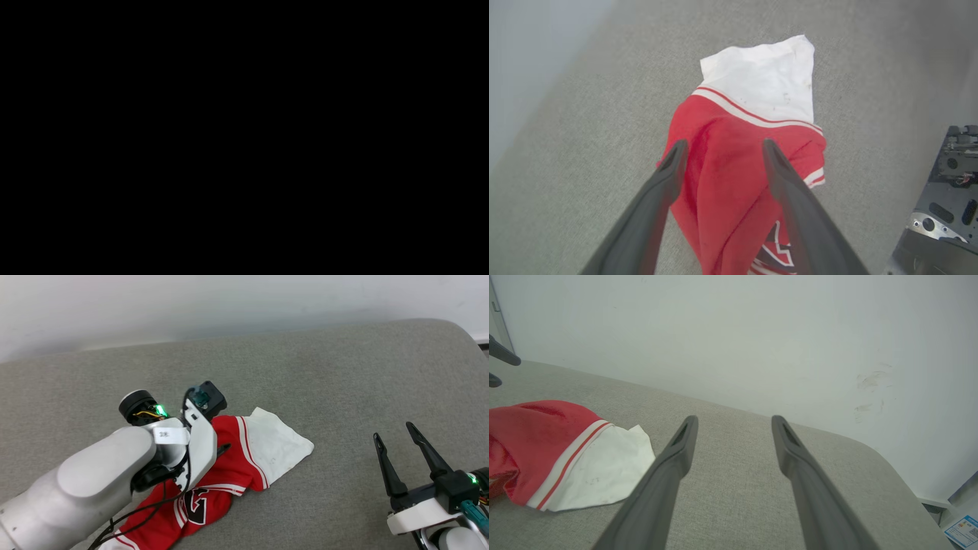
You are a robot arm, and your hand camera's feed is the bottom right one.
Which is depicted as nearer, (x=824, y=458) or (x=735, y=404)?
(x=824, y=458)

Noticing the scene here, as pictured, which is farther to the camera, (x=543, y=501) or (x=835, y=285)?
(x=835, y=285)

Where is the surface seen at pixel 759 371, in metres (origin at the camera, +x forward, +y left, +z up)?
(0.605, -0.086, 0.128)

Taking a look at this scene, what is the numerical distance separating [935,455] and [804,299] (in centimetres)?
70.6

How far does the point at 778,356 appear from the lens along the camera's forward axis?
1.877 feet

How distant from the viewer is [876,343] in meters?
0.51

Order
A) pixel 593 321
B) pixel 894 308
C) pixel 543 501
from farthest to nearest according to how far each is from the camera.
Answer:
pixel 593 321 > pixel 894 308 > pixel 543 501

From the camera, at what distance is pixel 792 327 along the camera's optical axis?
531 millimetres

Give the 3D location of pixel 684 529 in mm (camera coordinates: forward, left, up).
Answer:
(197, 51, -127)

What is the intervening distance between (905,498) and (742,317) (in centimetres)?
55.6

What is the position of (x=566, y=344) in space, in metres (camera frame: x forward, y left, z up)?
(0.694, 0.643, 0.257)

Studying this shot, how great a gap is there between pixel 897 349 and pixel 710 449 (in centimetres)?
58.8

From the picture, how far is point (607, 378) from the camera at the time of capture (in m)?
0.50

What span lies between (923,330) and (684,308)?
2.212 ft

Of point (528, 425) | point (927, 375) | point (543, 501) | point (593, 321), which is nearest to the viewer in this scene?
point (543, 501)

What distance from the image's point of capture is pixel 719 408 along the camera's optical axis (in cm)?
44.9

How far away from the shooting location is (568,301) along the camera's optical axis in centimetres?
61.6

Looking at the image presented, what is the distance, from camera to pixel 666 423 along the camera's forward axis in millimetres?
342

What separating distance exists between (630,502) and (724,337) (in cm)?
57.7

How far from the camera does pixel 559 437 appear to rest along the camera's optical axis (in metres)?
0.21

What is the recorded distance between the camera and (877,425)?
610 millimetres

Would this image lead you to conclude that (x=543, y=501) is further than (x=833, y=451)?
No

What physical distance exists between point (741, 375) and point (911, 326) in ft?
1.59
